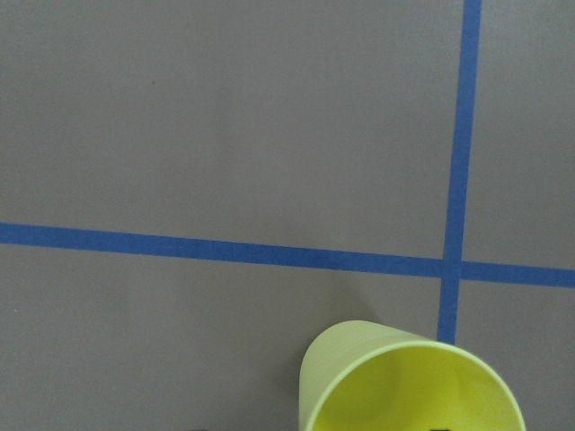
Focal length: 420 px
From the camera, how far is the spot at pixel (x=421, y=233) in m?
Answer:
0.222
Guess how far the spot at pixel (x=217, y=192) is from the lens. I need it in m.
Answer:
0.212
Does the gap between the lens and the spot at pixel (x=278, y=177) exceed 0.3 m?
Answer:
No
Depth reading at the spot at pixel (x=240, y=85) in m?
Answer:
0.214
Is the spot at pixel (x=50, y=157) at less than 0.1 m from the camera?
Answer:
No
